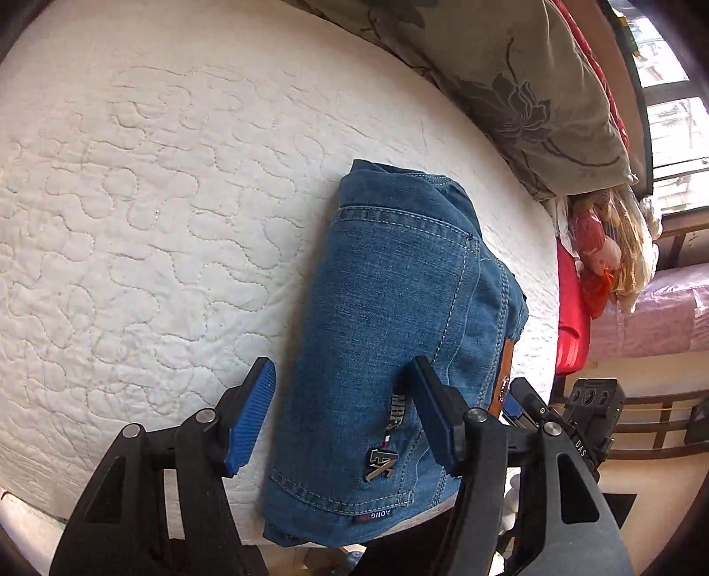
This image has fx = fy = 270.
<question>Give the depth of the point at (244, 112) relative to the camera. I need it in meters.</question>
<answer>0.126</answer>
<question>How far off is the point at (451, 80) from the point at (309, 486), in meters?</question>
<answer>0.455</answer>
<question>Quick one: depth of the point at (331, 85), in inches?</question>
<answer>6.8</answer>
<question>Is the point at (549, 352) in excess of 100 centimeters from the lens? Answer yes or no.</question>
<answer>no</answer>
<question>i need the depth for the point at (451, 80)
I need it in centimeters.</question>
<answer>27.5</answer>
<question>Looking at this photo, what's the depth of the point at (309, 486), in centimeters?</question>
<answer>10.0</answer>
